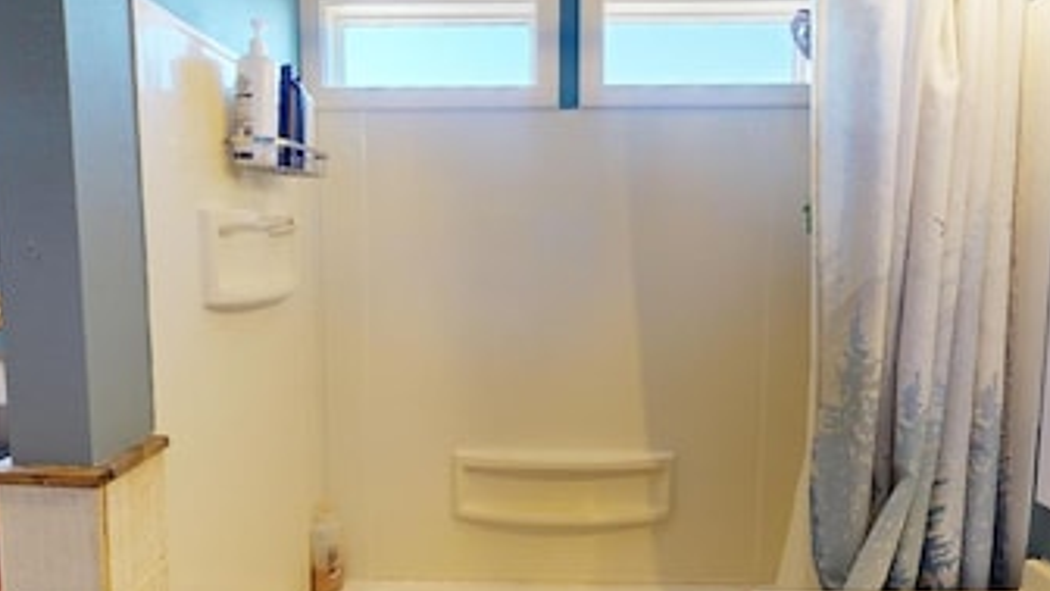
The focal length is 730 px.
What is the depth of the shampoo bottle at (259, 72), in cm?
154.4
